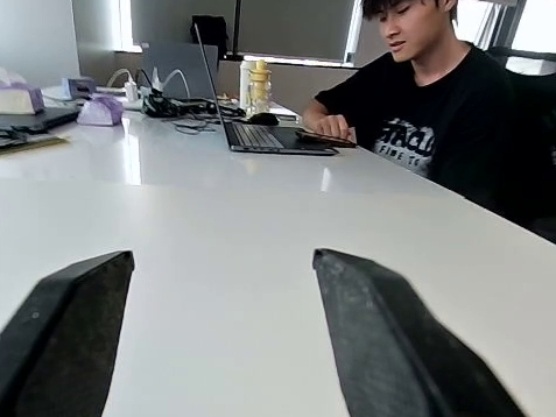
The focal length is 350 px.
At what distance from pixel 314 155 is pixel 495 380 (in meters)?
0.73

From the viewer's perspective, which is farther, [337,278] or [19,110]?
[19,110]

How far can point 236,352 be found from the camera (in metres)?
0.21

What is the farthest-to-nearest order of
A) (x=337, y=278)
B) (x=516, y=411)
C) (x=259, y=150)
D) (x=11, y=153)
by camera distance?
(x=259, y=150), (x=11, y=153), (x=337, y=278), (x=516, y=411)

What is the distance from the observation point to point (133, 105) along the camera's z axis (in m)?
1.10

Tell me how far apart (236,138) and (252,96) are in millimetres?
407

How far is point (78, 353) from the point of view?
6.2 centimetres

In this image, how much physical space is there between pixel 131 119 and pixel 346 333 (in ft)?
3.25

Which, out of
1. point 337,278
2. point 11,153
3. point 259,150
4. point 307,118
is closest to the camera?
point 337,278

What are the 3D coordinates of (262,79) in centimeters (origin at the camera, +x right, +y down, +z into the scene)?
(-5.1, -39.7, 113.8)

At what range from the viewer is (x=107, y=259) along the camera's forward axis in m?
0.08

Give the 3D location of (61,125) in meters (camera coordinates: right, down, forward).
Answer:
(-0.510, -0.197, 0.802)

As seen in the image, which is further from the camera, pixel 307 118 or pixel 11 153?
pixel 307 118

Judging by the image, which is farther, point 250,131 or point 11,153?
point 250,131

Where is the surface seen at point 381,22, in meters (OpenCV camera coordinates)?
(0.226, -0.411, 0.860)

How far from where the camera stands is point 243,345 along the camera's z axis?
213mm

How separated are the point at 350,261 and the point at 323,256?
14 millimetres

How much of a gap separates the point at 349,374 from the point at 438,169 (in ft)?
2.71

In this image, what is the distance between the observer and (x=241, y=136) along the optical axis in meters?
0.82

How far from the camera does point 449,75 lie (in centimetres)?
85.5

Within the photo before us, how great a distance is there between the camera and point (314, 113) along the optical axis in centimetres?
100.2

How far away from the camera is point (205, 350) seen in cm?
20.5

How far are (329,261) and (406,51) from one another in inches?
34.88
